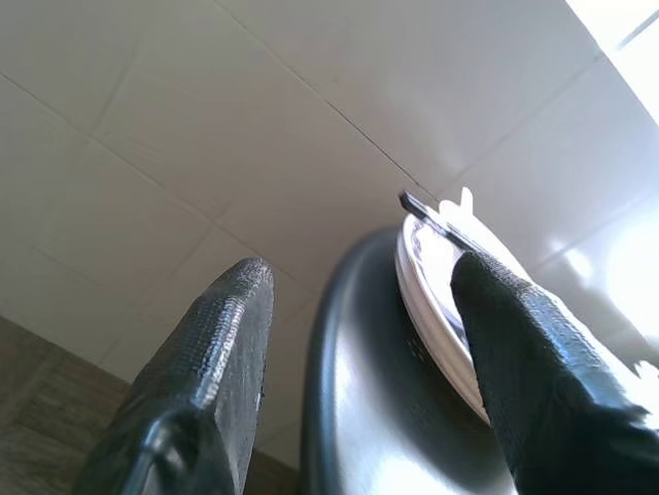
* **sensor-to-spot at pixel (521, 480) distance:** 6.9 cm
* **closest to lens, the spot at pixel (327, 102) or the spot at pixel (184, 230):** The spot at pixel (327, 102)
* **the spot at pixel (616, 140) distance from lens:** 51.4 cm
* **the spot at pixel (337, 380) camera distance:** 22.4 cm
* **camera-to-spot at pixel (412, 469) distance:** 21.0 cm
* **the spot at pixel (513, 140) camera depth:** 52.0 cm
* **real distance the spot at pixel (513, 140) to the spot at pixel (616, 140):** 12.5 cm
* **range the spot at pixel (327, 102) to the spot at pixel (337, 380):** 37.2 cm
